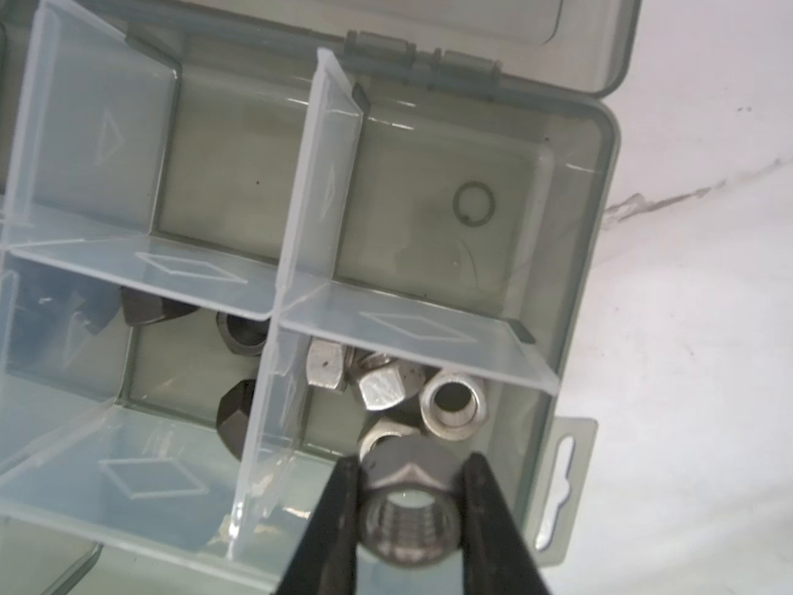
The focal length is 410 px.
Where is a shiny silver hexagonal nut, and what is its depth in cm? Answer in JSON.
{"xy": [390, 384], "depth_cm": 13.4}
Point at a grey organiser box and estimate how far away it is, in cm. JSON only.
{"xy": [247, 127], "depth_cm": 15.6}
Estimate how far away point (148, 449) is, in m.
0.142
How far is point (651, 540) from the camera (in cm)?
15.8
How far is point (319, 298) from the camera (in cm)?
12.9
